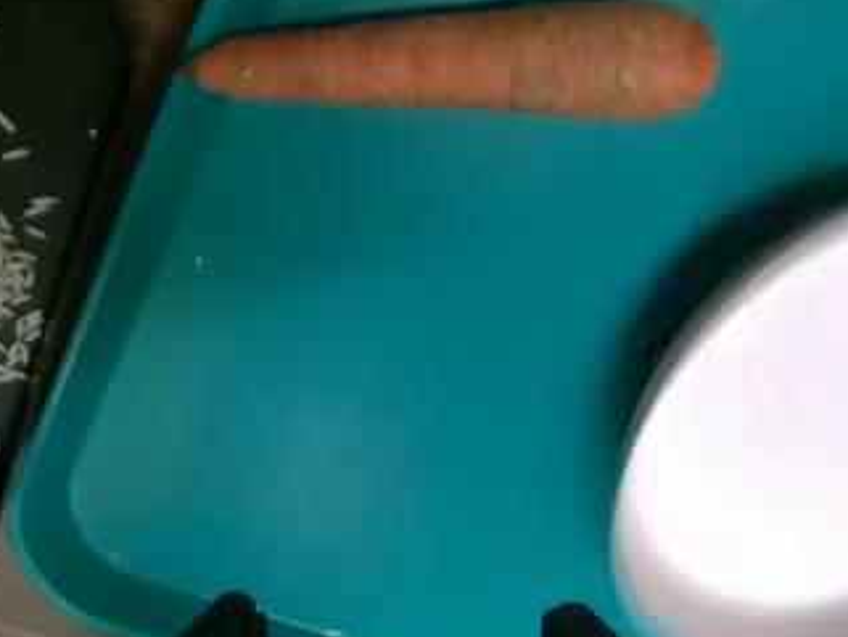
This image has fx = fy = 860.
What's the actual width across the carrot? I need it in millimetres. -> 21 millimetres
How long is it, the carrot? I need it in millimetres. -> 127 millimetres
Please estimate how far the teal tray @ x=331, y=434 lies from the carrot @ x=582, y=56. I need it in millimetres. -> 137 millimetres
